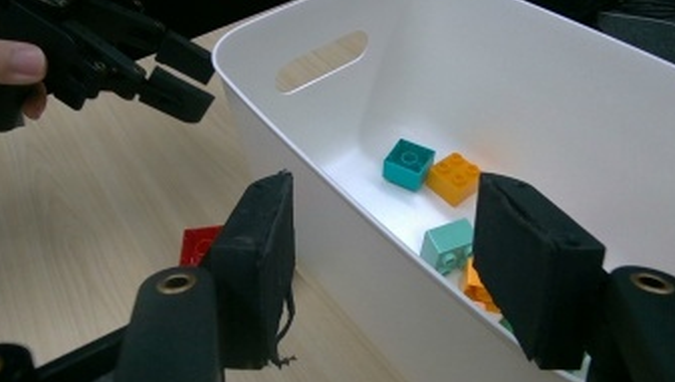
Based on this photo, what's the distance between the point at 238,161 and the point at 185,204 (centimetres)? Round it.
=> 6
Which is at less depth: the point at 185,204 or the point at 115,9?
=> point at 115,9
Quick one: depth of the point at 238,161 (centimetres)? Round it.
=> 39
